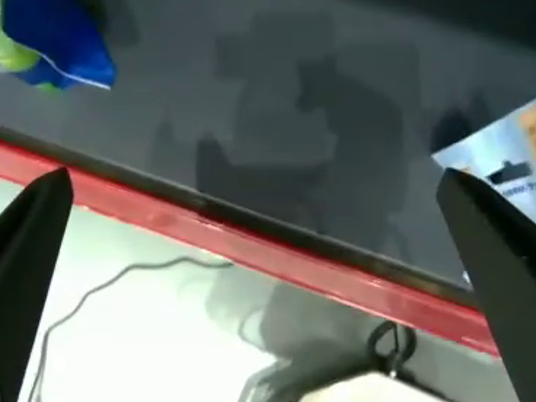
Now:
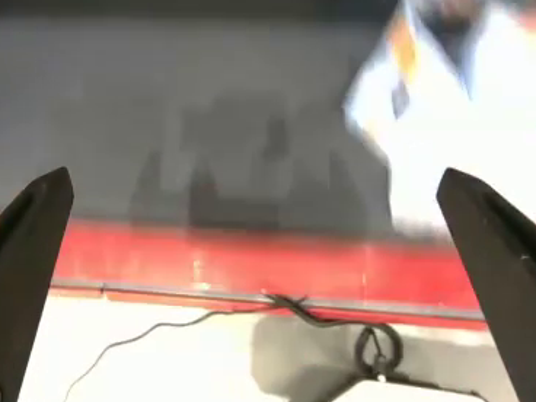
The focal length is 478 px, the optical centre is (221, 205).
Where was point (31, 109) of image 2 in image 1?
[175, 63]
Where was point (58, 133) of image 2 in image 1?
[201, 99]
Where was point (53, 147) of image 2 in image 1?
[191, 115]
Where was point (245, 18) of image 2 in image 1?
[449, 16]
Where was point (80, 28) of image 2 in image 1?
out of view
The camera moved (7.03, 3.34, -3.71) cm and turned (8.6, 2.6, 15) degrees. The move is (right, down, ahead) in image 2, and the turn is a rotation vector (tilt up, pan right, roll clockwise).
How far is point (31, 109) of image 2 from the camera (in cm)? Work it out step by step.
In image 1: (175, 63)
Lens distortion: small
Without the rotation = (175, 63) rotated by (-8.6, -2.6, -15) degrees = (130, 156)
Shift in x = 130 - 31 = 99 px
Pixels from centre = 130 - 221 = -91 px
Depth = (focal length · move right - pixels from centre · move ahead) / shift = (478 · 7.03 - (-91) · (-3.71)) / 99 = (3360.34 - 337.61) / 99 = 3022.73 / 99 = 30.5 cm
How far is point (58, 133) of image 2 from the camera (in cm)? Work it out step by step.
In image 1: (201, 99)
Lens distortion: small
Without the rotation = (201, 99) rotated by (-8.6, -2.6, -15) degrees = (163, 183)
Shift in x = 163 - 58 = 105 px
Pixels from centre = 163 - 221 = -58 px
Depth = (focal length · move right - pixels from centre · move ahead) / shift = (478 · 7.03 - (-58) · (-3.71)) / 105 = (3360.34 - 215.18) / 105 = 3145.16 / 105 = 30.0 cm
